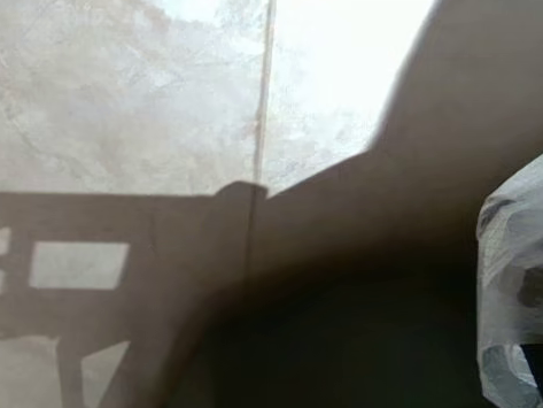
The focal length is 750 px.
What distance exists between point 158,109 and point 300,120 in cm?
8.3

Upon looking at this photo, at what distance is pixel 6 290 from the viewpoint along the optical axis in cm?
53.4

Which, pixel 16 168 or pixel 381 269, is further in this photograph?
pixel 381 269

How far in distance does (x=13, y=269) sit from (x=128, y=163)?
0.447ft

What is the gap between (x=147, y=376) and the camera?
63.9 centimetres

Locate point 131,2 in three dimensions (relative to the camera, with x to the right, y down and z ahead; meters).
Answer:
(-0.071, -0.101, 0.375)

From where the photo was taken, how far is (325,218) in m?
0.51

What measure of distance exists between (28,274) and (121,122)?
0.531 ft

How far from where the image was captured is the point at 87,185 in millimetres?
465

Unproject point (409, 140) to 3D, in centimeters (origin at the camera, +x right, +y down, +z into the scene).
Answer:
(7.9, -3.7, 47.3)

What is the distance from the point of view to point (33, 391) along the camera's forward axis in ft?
2.12

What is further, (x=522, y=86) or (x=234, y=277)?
(x=234, y=277)

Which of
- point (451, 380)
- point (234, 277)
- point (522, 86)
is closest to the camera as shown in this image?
point (451, 380)

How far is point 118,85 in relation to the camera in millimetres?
411

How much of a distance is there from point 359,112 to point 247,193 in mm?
89

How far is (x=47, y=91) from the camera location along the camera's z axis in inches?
15.98

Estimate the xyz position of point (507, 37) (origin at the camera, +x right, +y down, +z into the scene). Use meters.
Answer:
(0.121, -0.087, 0.428)

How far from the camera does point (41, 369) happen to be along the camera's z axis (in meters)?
0.62

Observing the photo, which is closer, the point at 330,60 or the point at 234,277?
the point at 330,60

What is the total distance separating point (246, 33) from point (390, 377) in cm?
19.3

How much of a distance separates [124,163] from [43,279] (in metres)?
0.13

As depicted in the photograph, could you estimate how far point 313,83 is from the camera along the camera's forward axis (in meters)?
0.43

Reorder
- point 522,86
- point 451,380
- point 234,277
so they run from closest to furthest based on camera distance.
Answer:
point 451,380, point 522,86, point 234,277
